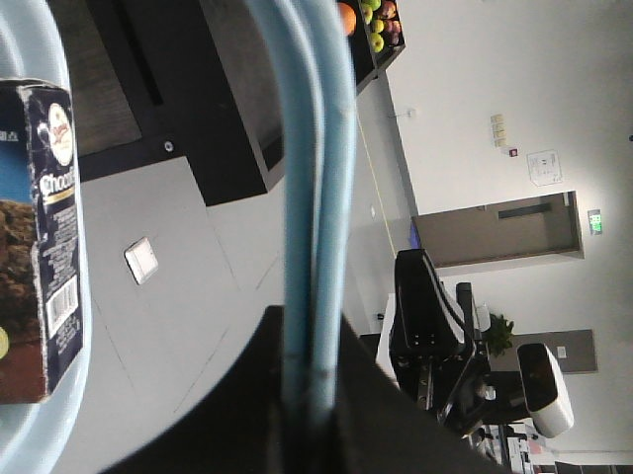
Measured from the camera, the spot at pixel column 194, row 140 is 25.7in away.
In camera coordinates, the spot at pixel column 444, row 447 has a depth of 2.5in.
Between the spot at pixel column 328, row 276 and the spot at pixel column 213, row 357, the object deeper in the scene is the spot at pixel column 213, row 357.
From the camera, the spot at pixel column 195, row 277 is more distant than the spot at pixel column 68, row 217 by 63.9in.
The spot at pixel column 194, row 44 lies at a distance from the spot at pixel column 68, row 217 of about 18.1in.
